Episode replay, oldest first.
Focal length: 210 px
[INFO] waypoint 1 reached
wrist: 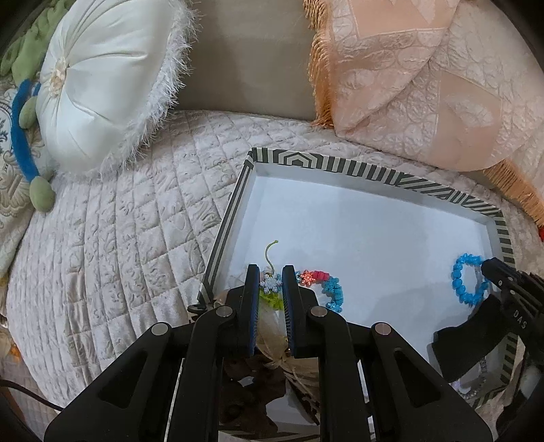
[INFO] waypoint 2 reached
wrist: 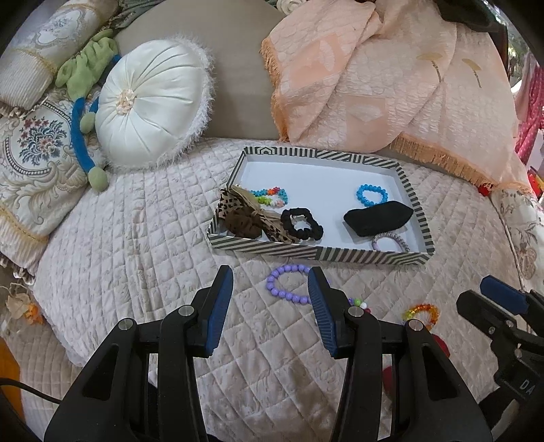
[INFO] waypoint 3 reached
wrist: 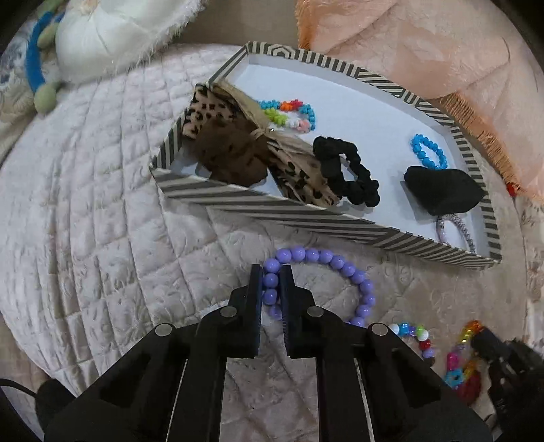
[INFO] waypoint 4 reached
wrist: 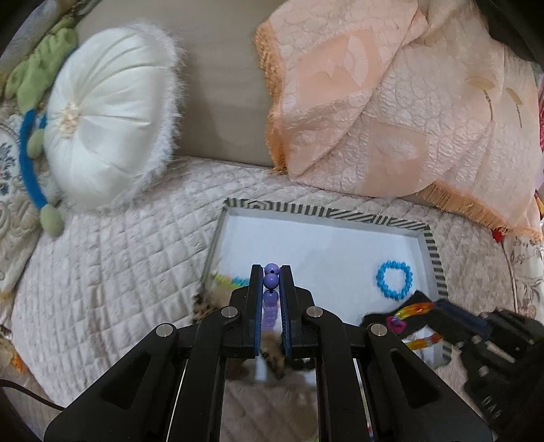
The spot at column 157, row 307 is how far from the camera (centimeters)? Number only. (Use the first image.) 15.6
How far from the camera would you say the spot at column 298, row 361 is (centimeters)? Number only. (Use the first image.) 11.4
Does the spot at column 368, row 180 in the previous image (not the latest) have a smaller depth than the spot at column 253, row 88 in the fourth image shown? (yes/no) Yes.
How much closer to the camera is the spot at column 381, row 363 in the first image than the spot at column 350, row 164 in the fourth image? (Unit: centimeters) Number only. 28.0
